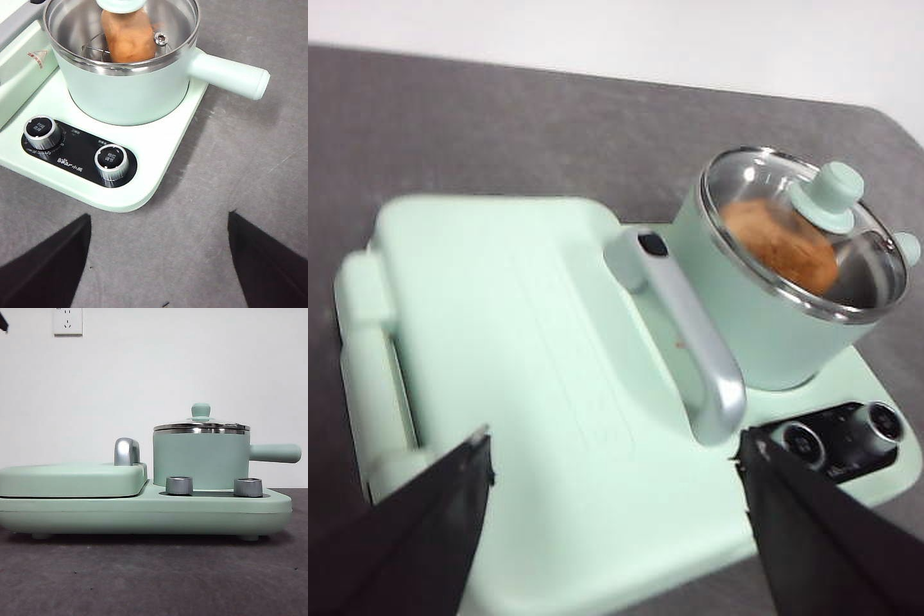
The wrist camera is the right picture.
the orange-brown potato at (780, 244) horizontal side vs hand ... right
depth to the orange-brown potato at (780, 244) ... 396mm
